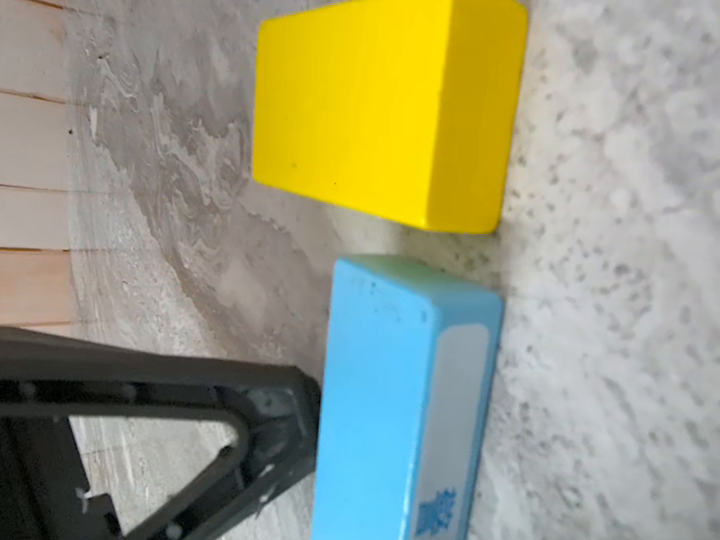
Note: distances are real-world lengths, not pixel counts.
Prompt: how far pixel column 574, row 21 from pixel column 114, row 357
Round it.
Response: around 9 cm

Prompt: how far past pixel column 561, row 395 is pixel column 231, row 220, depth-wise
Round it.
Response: around 11 cm

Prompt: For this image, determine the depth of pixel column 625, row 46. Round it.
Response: around 7 cm

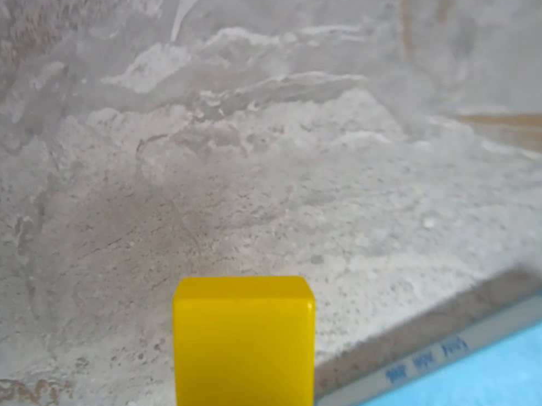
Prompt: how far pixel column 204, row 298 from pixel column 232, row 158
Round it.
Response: around 6 cm

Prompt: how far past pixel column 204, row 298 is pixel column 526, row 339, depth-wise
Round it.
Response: around 4 cm

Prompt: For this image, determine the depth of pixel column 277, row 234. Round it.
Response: around 13 cm

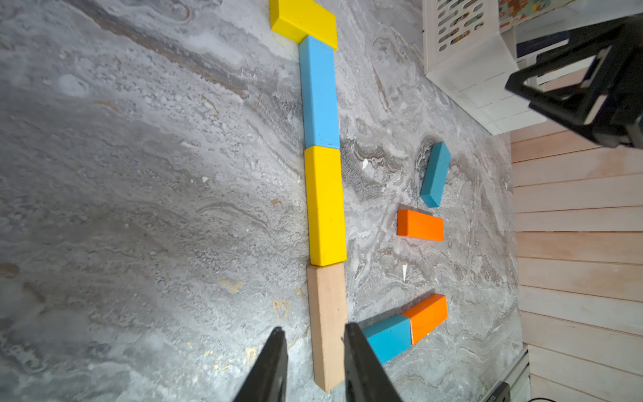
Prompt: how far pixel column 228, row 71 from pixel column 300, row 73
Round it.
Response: around 6 cm

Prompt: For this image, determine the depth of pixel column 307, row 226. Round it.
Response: around 19 cm

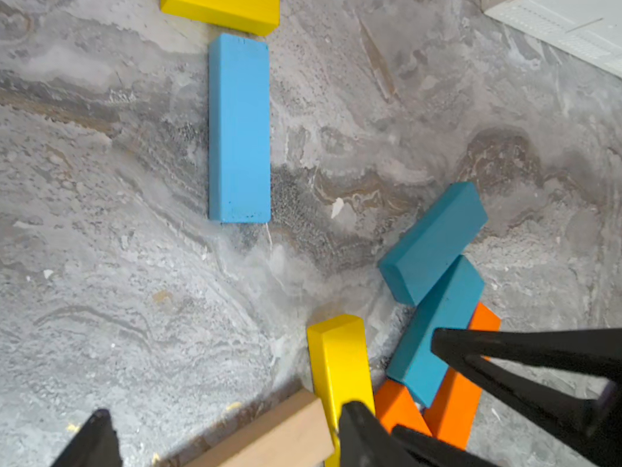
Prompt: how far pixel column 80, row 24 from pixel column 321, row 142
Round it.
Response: around 14 cm

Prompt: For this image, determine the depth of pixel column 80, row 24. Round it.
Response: around 15 cm

